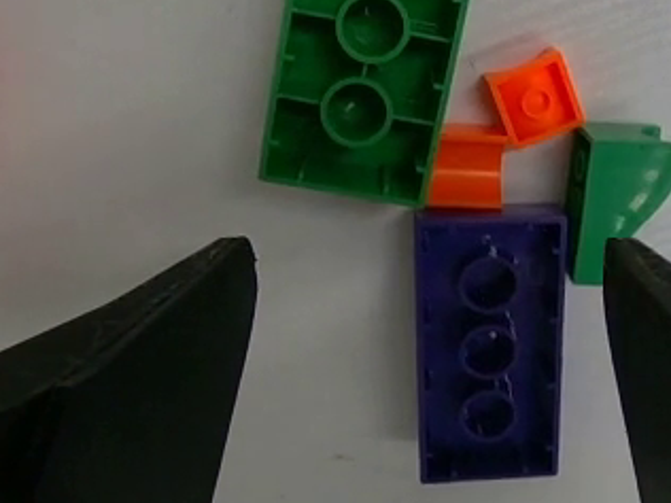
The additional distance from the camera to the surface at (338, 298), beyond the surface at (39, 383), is 10.0 cm.
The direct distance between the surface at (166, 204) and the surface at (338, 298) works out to 4.2 cm.
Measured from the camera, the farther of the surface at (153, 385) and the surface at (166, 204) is the surface at (166, 204).
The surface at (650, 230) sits 18.0 cm from the camera.
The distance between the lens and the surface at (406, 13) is 14.5 cm.
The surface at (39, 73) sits 17.5 cm from the camera.
